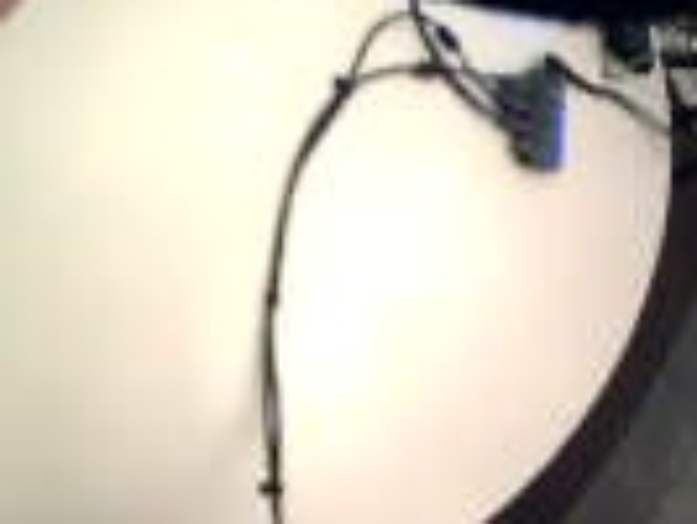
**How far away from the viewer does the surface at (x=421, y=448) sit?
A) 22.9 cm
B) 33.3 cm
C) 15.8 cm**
B

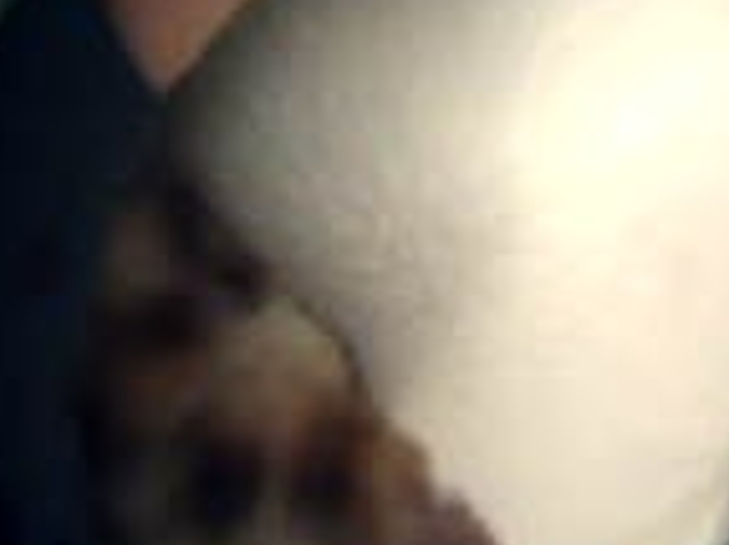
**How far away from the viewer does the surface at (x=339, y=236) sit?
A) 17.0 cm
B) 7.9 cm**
B

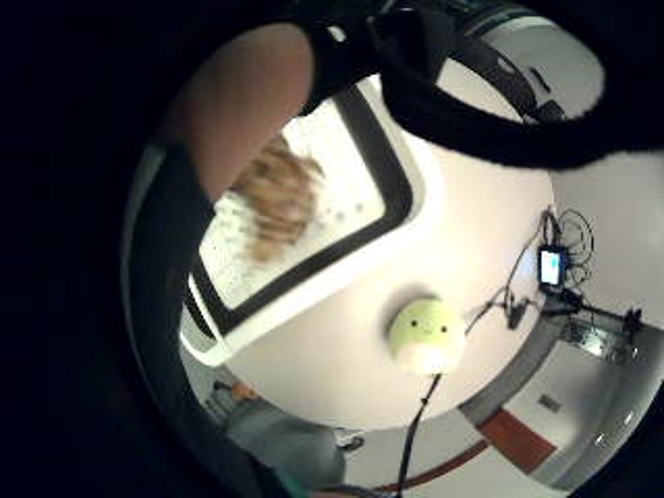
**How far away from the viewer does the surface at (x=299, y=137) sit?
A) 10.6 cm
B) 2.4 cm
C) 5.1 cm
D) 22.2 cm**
D

